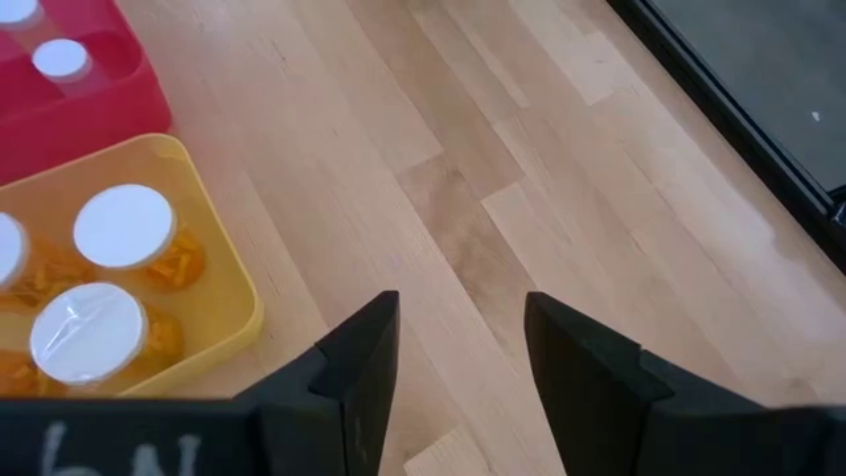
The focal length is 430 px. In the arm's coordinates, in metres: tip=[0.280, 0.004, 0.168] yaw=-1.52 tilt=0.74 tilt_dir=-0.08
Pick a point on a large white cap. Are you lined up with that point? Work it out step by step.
Large white cap: at (89, 328)
Spot straight below the gripper: (406, 365)
Gap right in the picture ~ -0.152 m
Gap up in the picture ~ 0.008 m
Picture right, in the arm's axes = (cos(yaw), sin(yaw)) = (cos(-1.52), sin(-1.52)) = (0.051, -0.999)
Picture up, in the arm's axes = (-sin(yaw), cos(yaw)) = (0.999, 0.051)
Move = gap right * picture right + gap up * picture up = -0.152 * (0.051, -0.999) + 0.008 * (0.999, 0.051) = (0.000, 0.152) m
Goal = tip + move = (0.280, 0.004) + (0.000, 0.152) = (0.280, 0.156) m
Length of the move = sqrt(0.000**2 + 0.152**2) = 0.152 m
Lined up (within 0.02 m)? 0.152 >= 0.02, so no
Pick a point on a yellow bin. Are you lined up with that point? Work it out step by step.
Yellow bin: at (218, 308)
Spot straight below the gripper: (406, 365)
Gap right in the picture ~ -0.121 m
Gap up in the picture ~ 0.032 m
Picture right, in the arm's axes = (cos(yaw), sin(yaw)) = (cos(-1.52), sin(-1.52)) = (0.051, -0.999)
Picture up, in the arm's axes = (-sin(yaw), cos(yaw)) = (0.999, 0.051)
Move = gap right * picture right + gap up * picture up = -0.121 * (0.051, -0.999) + 0.032 * (0.999, 0.051) = (0.026, 0.123) m
Goal = tip + move = (0.280, 0.004) + (0.026, 0.123) = (0.306, 0.127) m
Length of the move = sqrt(0.026**2 + 0.123**2) = 0.126 m
Lined up (within 0.02 m)? 0.126 >= 0.02, so no
